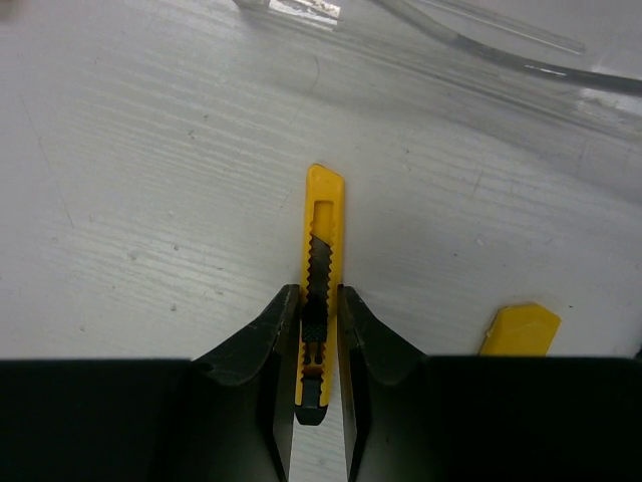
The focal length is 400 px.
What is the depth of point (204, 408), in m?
0.043
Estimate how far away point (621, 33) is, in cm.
12.7
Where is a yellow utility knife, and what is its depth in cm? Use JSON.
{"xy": [322, 265], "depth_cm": 14.6}
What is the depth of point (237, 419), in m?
0.050
